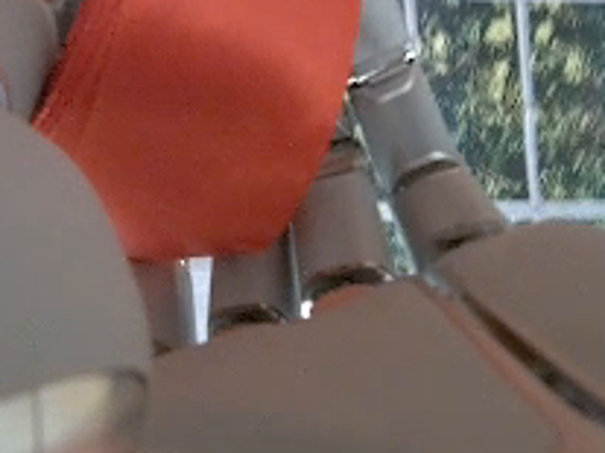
<question>Taking the surface at [200, 92] as the reference, how far behind it is the surface at [396, 112] in depth?
a. 33 mm
b. 54 mm</question>
<answer>a</answer>
<question>How far is the surface at [396, 112] located from the surface at [466, 109]?
a. 563 mm
b. 168 mm
c. 308 mm
d. 92 mm</question>
<answer>a</answer>
<question>Estimate depth: the surface at [597, 94].
a. 735 mm
b. 1487 mm
c. 363 mm</question>
<answer>a</answer>
<question>If I'm looking through this camera, how far away is the surface at [282, 24]?
a. 262 mm
b. 163 mm
c. 101 mm</question>
<answer>c</answer>
<question>Quick one: depth of the surface at [466, 109]?
a. 449 mm
b. 199 mm
c. 299 mm
d. 674 mm</question>
<answer>d</answer>
